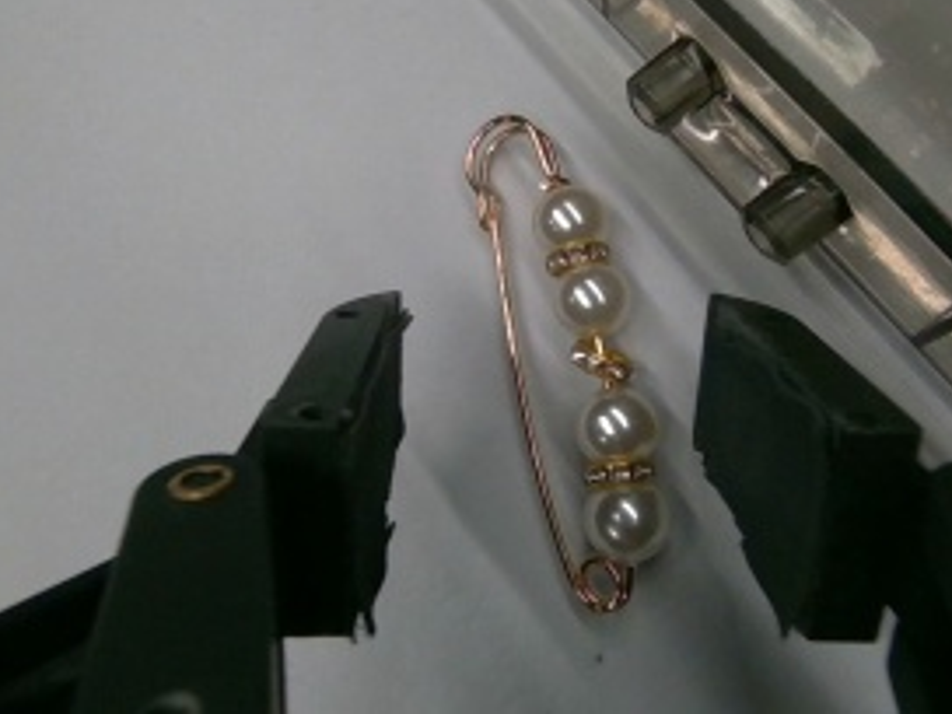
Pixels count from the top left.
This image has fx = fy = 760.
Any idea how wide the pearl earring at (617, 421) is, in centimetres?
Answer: The width of the pearl earring at (617, 421) is 1.7 centimetres.
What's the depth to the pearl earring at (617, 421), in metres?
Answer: The distance from the camera to the pearl earring at (617, 421) is 0.108 metres.
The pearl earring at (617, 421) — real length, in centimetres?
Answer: Tip to tip, the pearl earring at (617, 421) measures about 7.7 centimetres.
